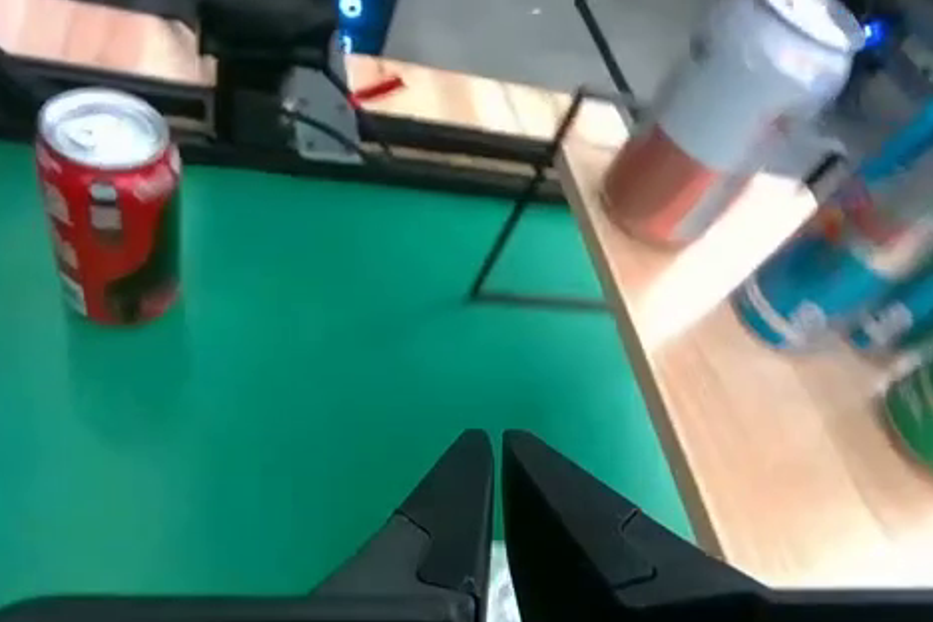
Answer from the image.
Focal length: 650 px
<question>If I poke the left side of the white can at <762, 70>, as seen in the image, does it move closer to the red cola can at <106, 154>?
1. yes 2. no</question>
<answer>2. no</answer>
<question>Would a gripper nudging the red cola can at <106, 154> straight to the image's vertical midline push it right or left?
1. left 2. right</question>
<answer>2. right</answer>
